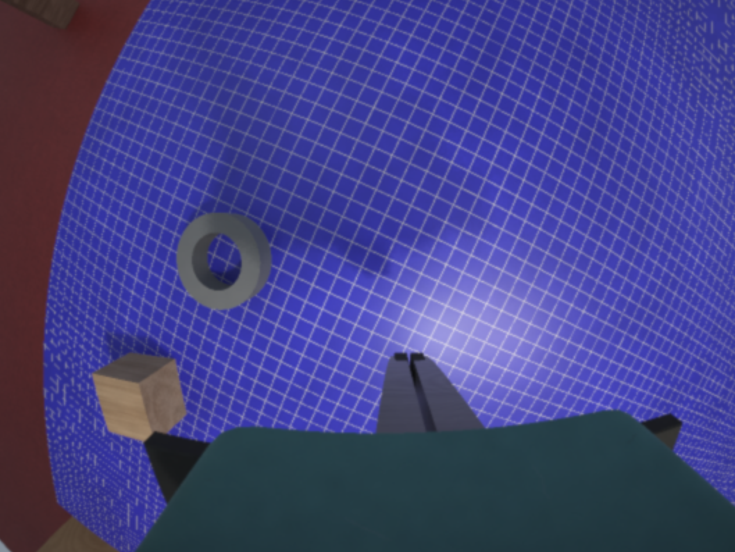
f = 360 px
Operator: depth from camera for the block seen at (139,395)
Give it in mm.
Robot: Around 175 mm
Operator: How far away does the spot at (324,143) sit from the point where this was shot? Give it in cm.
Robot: Around 18.9 cm
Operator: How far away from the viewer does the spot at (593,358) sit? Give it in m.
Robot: Around 0.199 m
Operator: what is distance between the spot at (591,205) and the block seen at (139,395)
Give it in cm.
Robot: Around 29.5 cm
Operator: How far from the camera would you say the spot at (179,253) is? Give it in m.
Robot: Around 0.185 m
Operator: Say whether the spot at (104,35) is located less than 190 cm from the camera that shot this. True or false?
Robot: True
